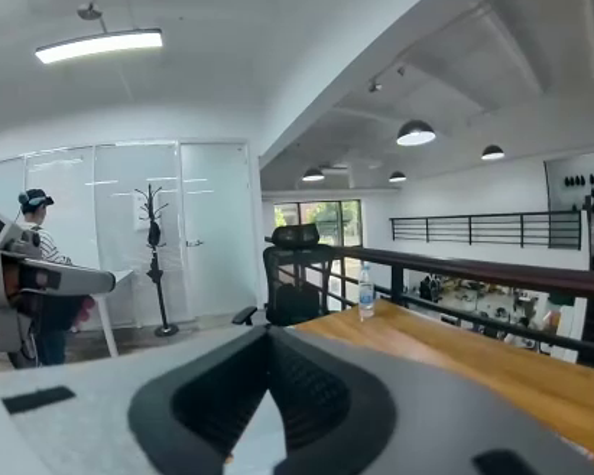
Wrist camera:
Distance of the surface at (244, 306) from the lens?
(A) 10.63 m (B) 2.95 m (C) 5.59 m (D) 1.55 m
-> (B)
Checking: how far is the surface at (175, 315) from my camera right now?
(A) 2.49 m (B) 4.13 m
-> (A)
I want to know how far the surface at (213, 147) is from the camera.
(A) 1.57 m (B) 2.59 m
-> (B)
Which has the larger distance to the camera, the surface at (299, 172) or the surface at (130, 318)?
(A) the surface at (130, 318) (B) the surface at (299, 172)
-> (B)
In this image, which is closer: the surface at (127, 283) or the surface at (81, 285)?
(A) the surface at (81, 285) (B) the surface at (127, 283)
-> (A)
